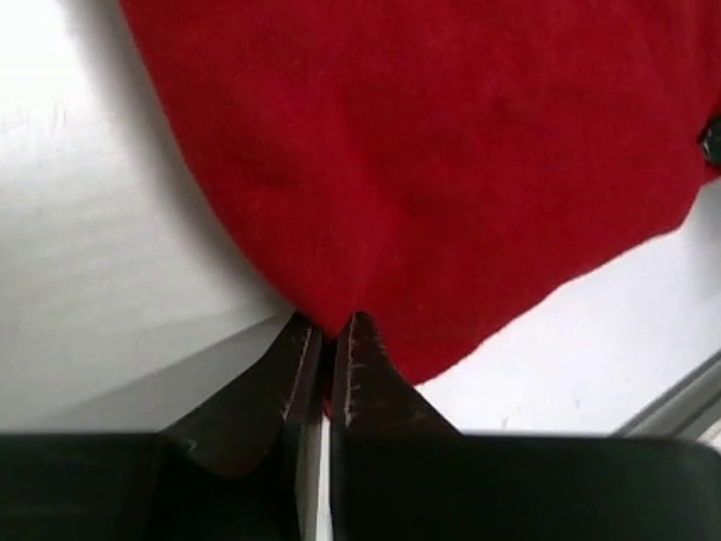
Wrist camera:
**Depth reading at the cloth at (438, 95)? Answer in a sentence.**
The cloth at (438, 95) appears at a camera distance of 5.9 inches.

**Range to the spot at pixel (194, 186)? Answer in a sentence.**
Seen from the camera, the spot at pixel (194, 186) lies at a depth of 5.0 inches.

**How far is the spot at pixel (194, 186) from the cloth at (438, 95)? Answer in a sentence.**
The distance separating the spot at pixel (194, 186) and the cloth at (438, 95) is roughly 2.3 inches.

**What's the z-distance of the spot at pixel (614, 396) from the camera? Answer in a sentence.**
The camera sees the spot at pixel (614, 396) at a depth of 9.7 inches.

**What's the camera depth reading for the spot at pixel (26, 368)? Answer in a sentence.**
By my estimate, the spot at pixel (26, 368) is 4.5 inches from the camera.

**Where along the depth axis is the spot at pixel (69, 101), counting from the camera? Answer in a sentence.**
By my estimate, the spot at pixel (69, 101) is 4.3 inches from the camera.

